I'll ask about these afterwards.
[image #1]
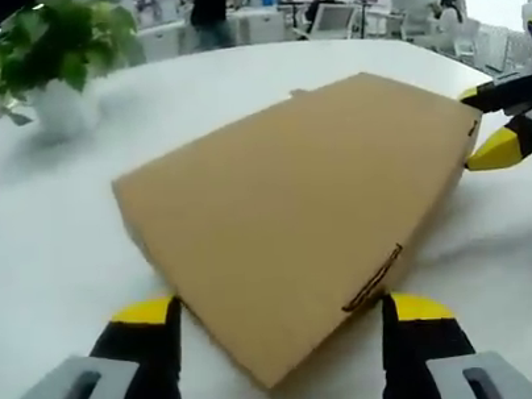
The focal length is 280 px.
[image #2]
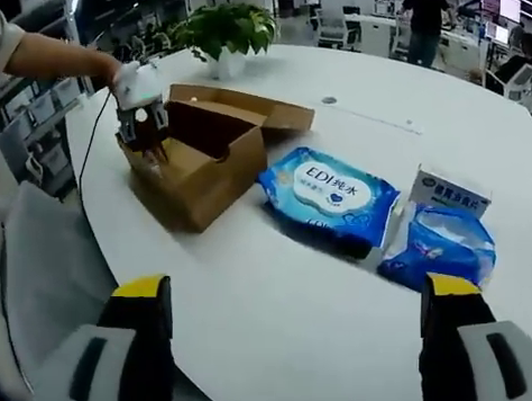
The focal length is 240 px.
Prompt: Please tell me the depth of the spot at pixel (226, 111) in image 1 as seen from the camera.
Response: approximately 0.452m

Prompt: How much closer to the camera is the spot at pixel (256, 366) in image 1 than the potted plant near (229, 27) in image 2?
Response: 0.547m

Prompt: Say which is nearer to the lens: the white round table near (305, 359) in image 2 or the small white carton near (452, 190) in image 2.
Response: the white round table

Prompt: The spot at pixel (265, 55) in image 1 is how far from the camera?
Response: approximately 0.760m

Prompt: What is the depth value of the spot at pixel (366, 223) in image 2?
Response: approximately 0.254m

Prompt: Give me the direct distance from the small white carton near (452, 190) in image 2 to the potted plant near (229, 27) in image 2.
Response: approximately 0.772m

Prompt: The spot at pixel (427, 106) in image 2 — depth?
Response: approximately 0.490m

